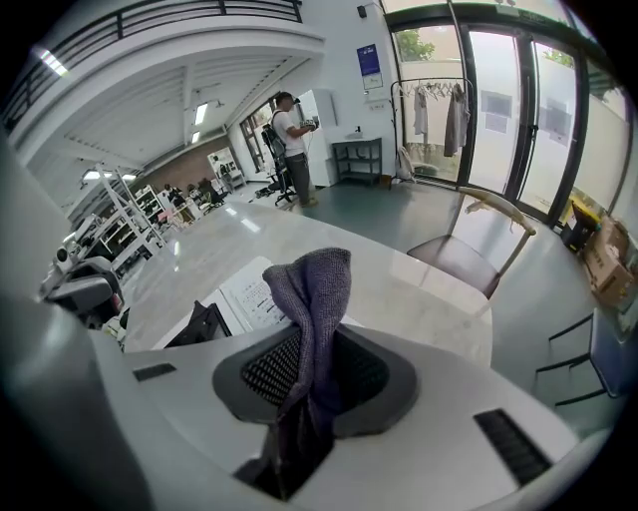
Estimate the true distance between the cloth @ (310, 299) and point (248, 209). 0.654 m
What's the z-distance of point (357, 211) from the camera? 1.829 m
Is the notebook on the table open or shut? The notebook is open.
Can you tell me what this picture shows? A fisheye view of a bright workshop-like room, with a greyish-purple knitted cloth held up close to the camera over a pale table, a person standing in the background, and tall glass doors to the right.
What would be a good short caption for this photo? Gripper holding a knitted cloth indoors
